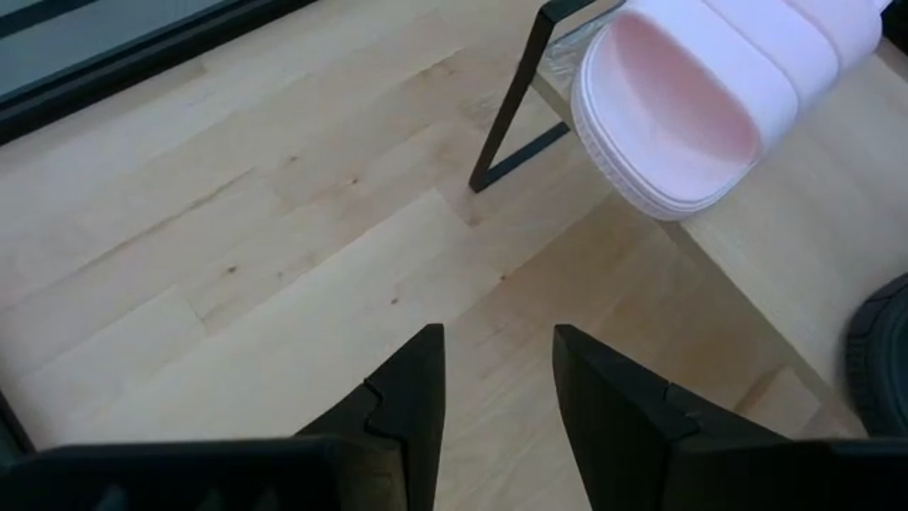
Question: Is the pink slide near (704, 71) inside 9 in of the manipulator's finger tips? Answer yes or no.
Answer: yes

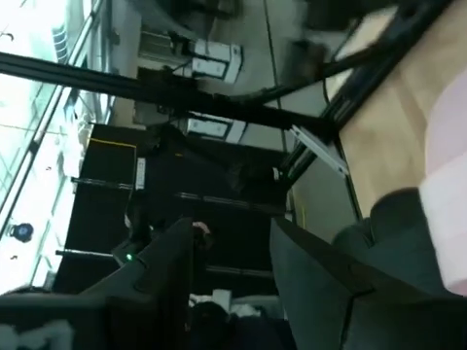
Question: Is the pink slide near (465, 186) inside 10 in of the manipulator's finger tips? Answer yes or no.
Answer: yes

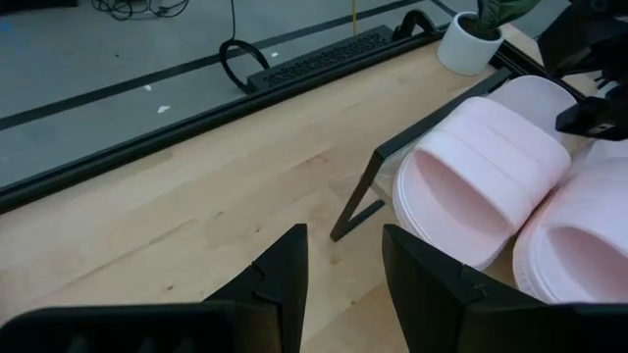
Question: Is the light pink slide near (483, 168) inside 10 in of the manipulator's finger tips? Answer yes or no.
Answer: yes

